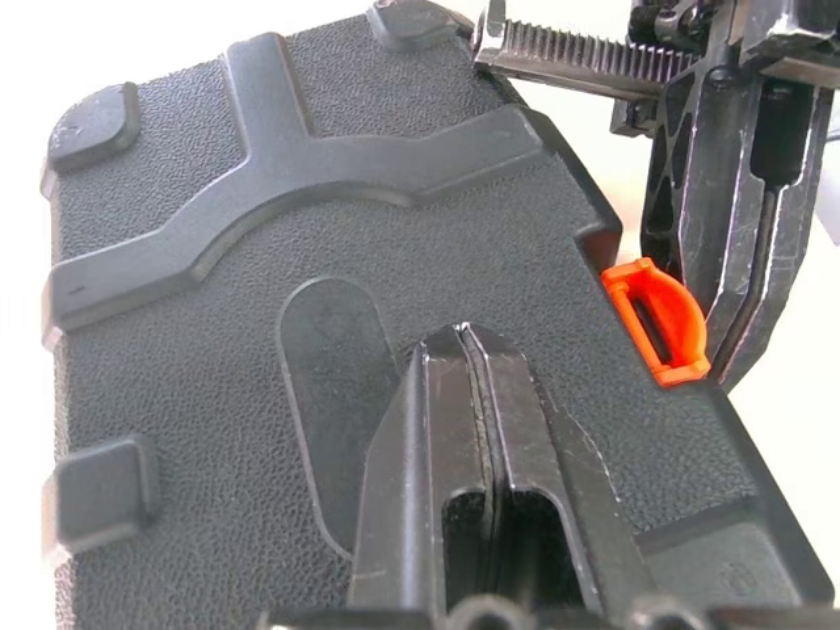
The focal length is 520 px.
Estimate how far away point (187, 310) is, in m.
0.112
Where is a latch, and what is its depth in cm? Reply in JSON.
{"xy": [656, 322], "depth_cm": 10.7}
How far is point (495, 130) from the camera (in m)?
0.128
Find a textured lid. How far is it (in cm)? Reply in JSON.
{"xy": [263, 263], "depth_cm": 11.6}
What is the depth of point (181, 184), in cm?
13.0
